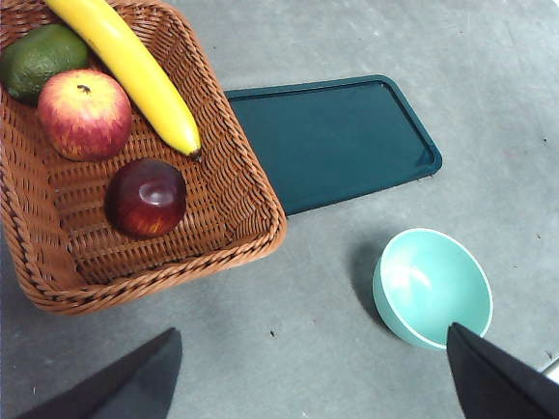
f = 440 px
Right now, the apple is 30.6 centimetres from the gripper tips.
The gripper is lined up with the banana once it moves 16.6 centimetres left and 7.1 centimetres up.
With the gripper as reference, the basket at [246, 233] sits to the left.
Right now, the tray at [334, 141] is 42.4 centimetres from the gripper tips.
The along-axis distance from the fingertips to the plum works out to 21.6 centimetres.
Compared with the jaws, the bowl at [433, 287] is off to the right.
